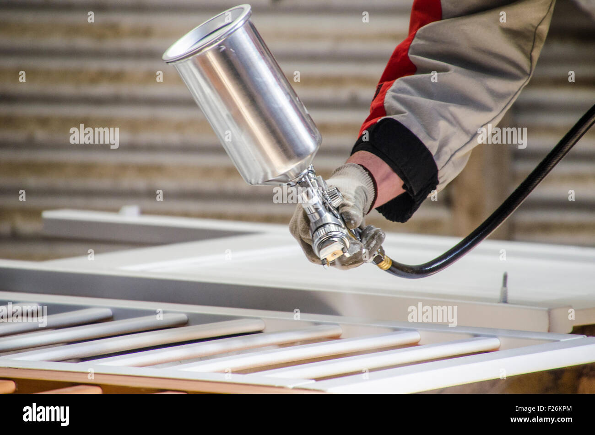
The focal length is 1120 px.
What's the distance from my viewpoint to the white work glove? 115 centimetres.
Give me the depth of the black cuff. 124 centimetres.
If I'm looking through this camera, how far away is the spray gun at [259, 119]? 111 centimetres.
